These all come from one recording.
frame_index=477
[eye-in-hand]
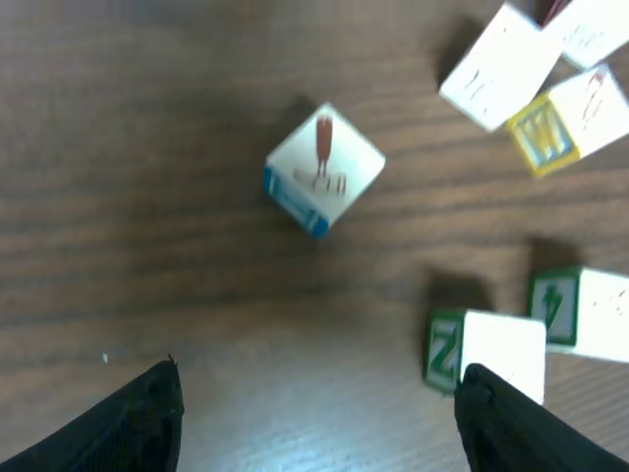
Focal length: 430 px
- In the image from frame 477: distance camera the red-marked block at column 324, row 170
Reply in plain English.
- The camera is separated from the red-marked block at column 324, row 170 by 5.7 inches.
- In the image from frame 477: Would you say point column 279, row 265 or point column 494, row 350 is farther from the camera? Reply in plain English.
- Ranking point column 279, row 265 and point column 494, row 350 by depth, the farther comes out as point column 279, row 265.
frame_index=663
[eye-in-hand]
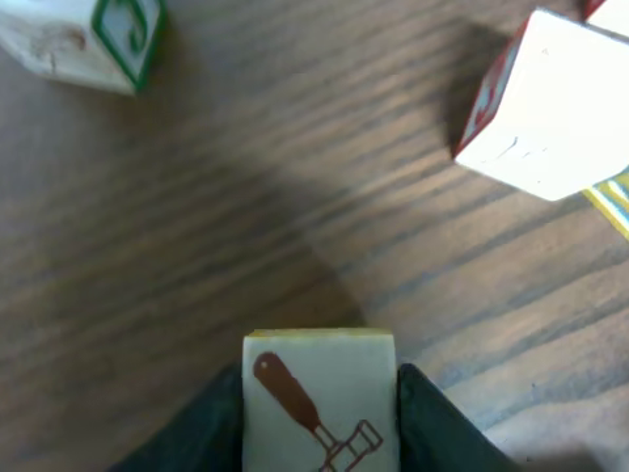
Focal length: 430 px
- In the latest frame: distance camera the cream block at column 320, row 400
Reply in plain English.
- Seen from the camera, the cream block at column 320, row 400 lies at a depth of 3.2 inches.
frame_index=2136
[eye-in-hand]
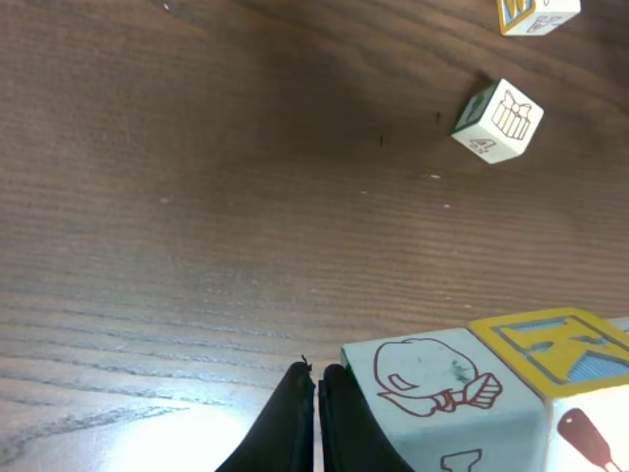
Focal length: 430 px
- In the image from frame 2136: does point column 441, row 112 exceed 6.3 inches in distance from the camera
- Yes
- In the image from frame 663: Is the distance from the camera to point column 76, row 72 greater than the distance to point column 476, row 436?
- Yes
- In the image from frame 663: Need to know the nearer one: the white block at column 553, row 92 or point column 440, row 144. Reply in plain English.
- In the depth comparison of the white block at column 553, row 92 and point column 440, row 144, the closer one is the white block at column 553, row 92.
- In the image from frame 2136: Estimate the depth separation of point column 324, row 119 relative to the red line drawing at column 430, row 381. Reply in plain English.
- The offset in depth of point column 324, row 119 relative to the red line drawing at column 430, row 381 is 5.4 inches.
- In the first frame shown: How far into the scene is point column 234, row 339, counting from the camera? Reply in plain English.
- From where the picture was taken, point column 234, row 339 is about 6.3 inches away.
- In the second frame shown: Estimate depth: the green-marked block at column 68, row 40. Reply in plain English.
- The distance between the lens and the green-marked block at column 68, row 40 is 4.0 inches.
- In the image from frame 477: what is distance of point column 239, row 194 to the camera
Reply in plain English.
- Relative to the camera, point column 239, row 194 sits at a depth of 6.7 inches.
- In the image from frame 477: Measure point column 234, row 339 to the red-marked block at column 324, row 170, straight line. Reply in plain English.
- The distance from point column 234, row 339 to the red-marked block at column 324, row 170 is 2.8 inches.
